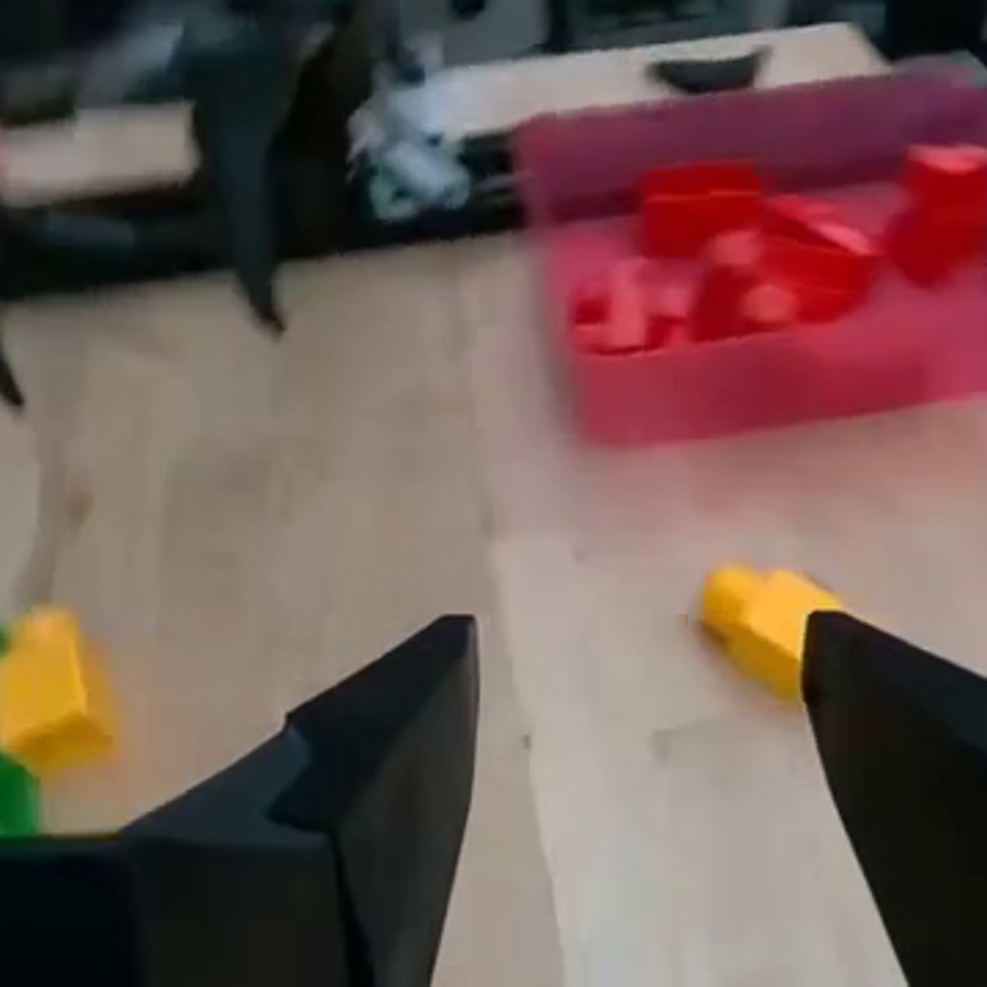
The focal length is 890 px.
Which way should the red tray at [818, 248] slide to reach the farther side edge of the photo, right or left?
Left.
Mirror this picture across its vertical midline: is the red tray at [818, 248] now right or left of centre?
Left.
